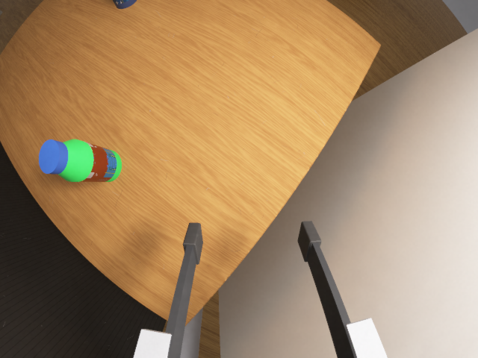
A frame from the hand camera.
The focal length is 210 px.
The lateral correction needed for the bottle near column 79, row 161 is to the left.
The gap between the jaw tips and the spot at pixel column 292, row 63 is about 256 millimetres.
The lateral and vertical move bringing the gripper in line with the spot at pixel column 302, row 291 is 71 millimetres to the right and 127 millimetres down.
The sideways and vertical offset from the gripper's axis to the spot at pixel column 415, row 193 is 172 millimetres to the right and 16 millimetres up.
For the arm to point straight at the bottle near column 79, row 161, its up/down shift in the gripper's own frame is 46 millimetres up.
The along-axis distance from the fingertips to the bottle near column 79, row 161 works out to 33 millimetres.
